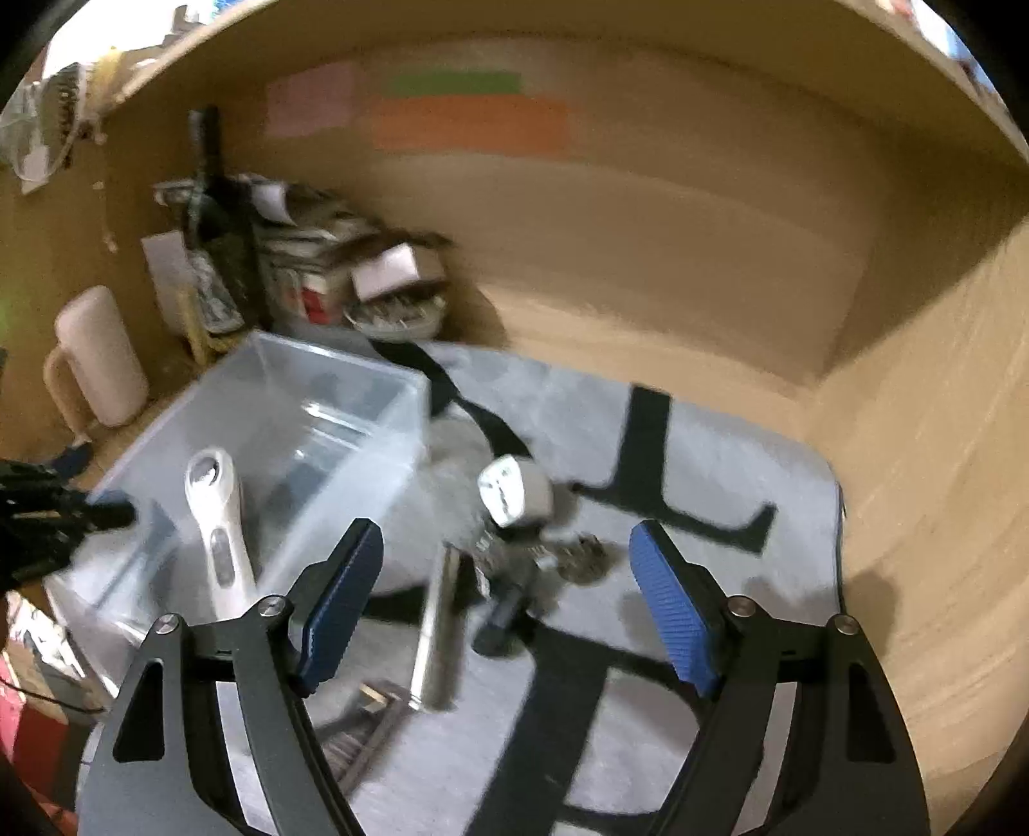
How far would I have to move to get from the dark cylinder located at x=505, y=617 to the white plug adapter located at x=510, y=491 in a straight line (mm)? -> Around 78 millimeters, point to point.
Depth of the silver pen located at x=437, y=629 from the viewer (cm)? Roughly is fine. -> Looks like 20 centimeters.
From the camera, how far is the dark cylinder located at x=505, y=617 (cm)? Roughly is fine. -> 20 centimeters, roughly.
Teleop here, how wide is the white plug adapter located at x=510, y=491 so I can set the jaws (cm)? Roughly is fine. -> Close to 5 centimeters.
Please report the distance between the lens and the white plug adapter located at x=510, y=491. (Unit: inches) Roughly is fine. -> The white plug adapter located at x=510, y=491 sits about 10 inches away.
